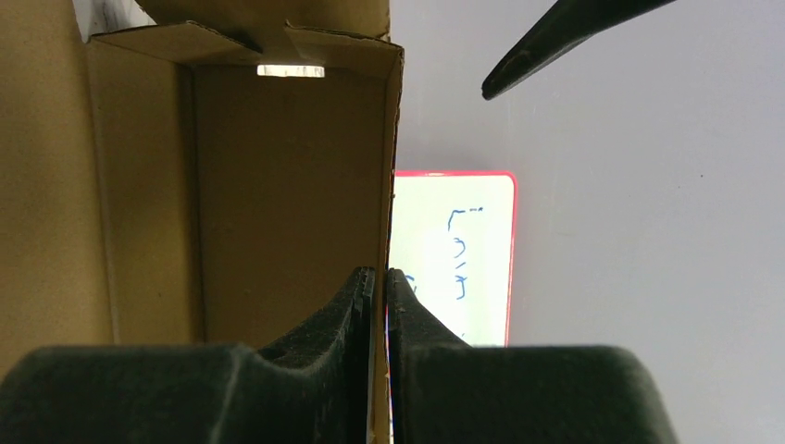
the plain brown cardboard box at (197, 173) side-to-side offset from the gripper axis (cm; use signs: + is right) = -9.1
